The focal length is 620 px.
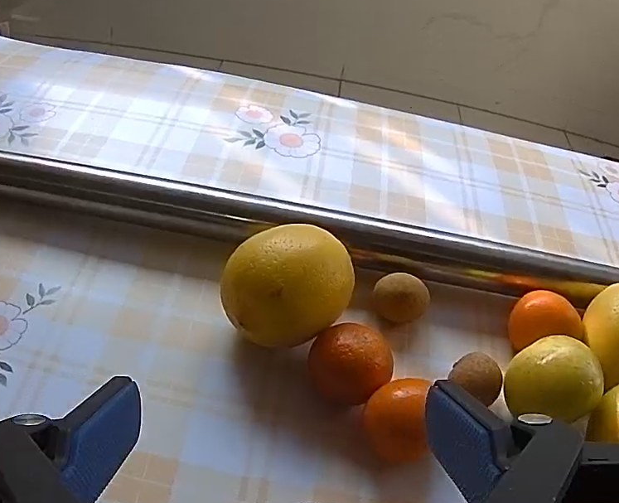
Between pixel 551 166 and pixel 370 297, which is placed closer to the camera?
pixel 370 297

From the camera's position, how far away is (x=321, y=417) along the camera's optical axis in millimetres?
271

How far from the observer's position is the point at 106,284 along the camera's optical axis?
30.3 centimetres

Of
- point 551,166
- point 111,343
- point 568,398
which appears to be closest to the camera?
point 568,398

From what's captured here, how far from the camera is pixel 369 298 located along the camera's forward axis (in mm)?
326

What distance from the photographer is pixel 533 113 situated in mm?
1480

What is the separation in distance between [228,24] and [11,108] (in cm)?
109.8

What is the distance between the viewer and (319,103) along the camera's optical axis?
467 mm

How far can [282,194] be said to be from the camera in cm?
37.8

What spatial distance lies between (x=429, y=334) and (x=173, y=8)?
1302 millimetres

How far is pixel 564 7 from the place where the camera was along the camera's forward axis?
1.283 metres

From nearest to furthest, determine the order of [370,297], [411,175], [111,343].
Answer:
1. [111,343]
2. [370,297]
3. [411,175]

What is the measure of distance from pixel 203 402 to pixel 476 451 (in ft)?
0.587

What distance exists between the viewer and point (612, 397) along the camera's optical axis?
26.1cm

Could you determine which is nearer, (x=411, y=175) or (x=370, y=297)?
(x=370, y=297)

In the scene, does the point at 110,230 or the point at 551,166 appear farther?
the point at 551,166

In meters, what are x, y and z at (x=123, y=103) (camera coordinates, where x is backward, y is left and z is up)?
(-0.426, 0.134, 0.107)

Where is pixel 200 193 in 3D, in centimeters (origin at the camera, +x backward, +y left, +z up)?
(-32.4, 5.7, 3.1)

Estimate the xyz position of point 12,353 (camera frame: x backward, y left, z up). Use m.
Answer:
(-0.263, 0.138, -0.048)

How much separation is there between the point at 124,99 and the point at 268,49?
1.083 metres

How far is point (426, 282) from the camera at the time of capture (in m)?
0.335

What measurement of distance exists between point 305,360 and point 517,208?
203 mm

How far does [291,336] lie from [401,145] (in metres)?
0.219
